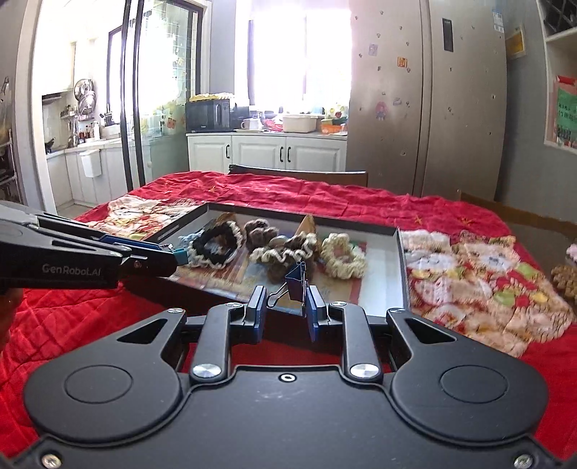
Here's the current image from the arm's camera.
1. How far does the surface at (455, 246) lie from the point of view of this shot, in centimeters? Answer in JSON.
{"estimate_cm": 38.4}
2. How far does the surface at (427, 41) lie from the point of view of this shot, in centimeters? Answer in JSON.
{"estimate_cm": 100.8}
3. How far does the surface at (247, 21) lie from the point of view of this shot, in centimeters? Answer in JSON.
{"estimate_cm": 196.7}
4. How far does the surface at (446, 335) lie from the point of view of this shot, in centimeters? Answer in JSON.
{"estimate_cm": 6.7}
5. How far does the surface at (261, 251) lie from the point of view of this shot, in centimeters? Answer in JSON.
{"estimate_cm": 29.3}
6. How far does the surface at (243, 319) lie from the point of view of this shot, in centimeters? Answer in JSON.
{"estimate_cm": 9.2}
